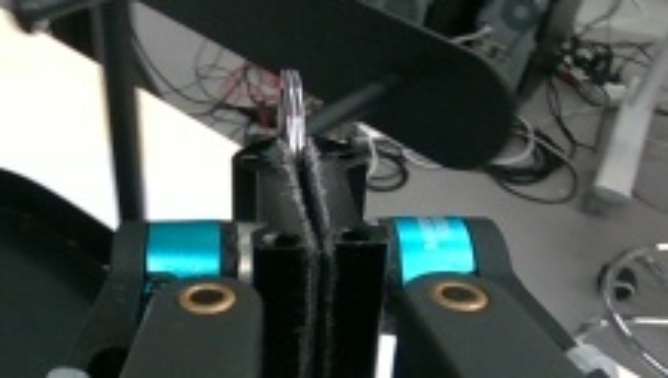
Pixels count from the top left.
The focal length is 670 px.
Find the distance between point (x=117, y=71) and the camera. A rough figure will do.
0.2 meters

I need to know if point (x=602, y=205) is closer than 2 meters to the camera. Return a boolean.
true

Could you tell me how far apart point (x=574, y=269) and point (x=224, y=77) really are? A rough figure will do.
0.9 meters

Find the depth of point (x=501, y=28). A rough figure will do.
1.6 meters

